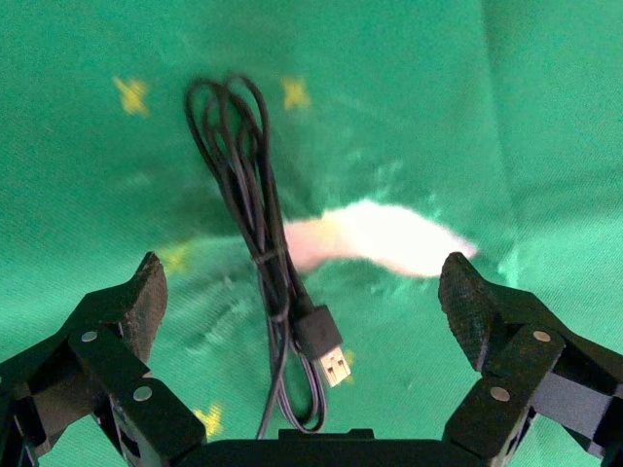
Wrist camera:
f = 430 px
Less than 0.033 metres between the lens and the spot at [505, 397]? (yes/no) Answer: No.
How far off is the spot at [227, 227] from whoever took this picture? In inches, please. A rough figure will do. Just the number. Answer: 7
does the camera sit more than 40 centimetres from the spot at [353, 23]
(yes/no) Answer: No.
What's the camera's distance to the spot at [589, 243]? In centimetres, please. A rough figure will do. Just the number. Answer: 22
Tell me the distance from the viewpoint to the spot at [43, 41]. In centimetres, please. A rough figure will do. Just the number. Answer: 16
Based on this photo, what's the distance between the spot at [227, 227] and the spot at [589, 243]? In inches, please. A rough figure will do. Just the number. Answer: 7
